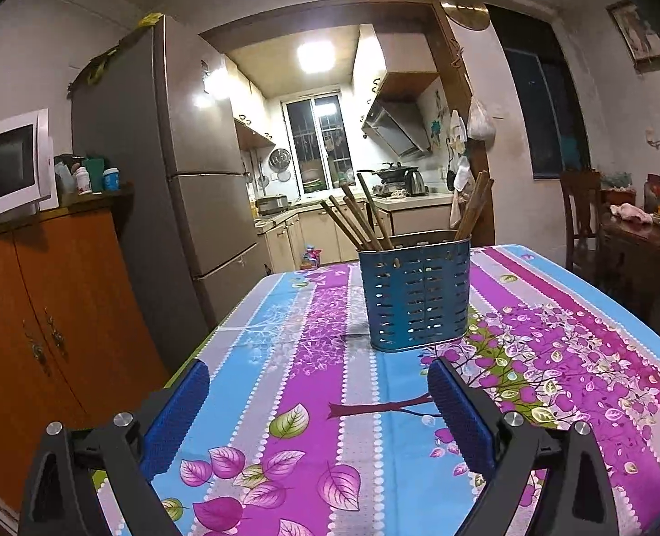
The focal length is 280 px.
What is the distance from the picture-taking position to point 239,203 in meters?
1.211

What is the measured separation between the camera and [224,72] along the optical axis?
1109 millimetres

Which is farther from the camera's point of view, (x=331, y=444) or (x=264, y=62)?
(x=264, y=62)

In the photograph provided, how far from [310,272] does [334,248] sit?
251.8 centimetres

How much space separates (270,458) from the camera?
0.225 m

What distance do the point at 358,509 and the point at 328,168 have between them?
12.227 ft

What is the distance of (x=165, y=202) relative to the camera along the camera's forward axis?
0.809m

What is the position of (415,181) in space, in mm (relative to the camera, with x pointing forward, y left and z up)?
(2042, -662, 671)

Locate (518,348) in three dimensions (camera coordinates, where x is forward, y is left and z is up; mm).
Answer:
(305, -254, -104)

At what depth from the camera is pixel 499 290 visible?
0.471 m

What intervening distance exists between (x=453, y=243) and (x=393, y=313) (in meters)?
0.118

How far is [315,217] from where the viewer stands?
3207 mm

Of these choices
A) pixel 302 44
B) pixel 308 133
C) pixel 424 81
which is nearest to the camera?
pixel 424 81

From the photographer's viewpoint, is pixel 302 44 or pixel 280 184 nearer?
pixel 302 44

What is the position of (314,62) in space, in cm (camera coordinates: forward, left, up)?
(238.5, 13.7, 216.5)

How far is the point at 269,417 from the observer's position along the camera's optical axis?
0.283 metres

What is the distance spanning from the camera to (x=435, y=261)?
1.078ft

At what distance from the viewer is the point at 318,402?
0.299 metres

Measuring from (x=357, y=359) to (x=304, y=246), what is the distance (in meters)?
2.868

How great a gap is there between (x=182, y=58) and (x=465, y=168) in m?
1.544

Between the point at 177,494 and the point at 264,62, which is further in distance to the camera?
the point at 264,62

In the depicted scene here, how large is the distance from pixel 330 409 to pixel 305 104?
151.12 inches

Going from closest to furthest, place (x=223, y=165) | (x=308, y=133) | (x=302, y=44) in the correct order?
1. (x=223, y=165)
2. (x=302, y=44)
3. (x=308, y=133)
